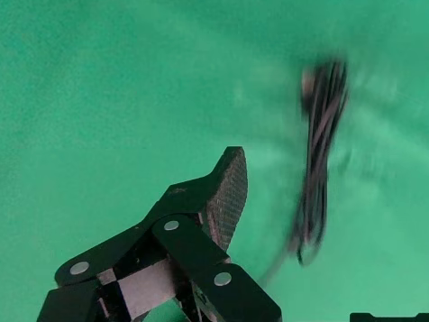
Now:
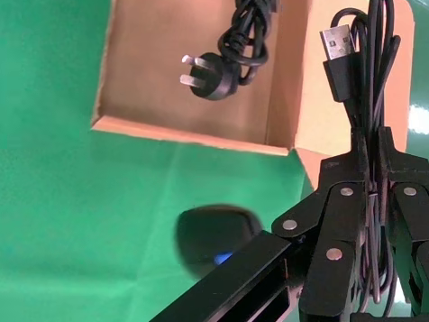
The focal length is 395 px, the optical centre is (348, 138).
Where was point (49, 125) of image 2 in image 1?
out of view
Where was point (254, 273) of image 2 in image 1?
on the gripper
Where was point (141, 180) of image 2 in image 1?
out of view
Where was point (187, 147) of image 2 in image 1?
out of view
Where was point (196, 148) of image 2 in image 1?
out of view
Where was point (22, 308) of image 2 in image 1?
[428, 182]
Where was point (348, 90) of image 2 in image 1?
moved
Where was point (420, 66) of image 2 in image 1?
out of view
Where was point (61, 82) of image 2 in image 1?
out of view
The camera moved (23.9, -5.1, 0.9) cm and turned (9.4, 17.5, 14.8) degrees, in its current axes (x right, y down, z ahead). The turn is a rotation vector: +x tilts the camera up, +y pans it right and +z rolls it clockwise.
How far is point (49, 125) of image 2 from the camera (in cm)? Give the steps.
Match in image 1: out of view, so can't triangulate
Estimated depth ~ 32.5 cm
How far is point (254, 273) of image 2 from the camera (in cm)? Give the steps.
Match in image 1: it moves with the camera, so can't triangulate
Estimated depth ~ 8.6 cm
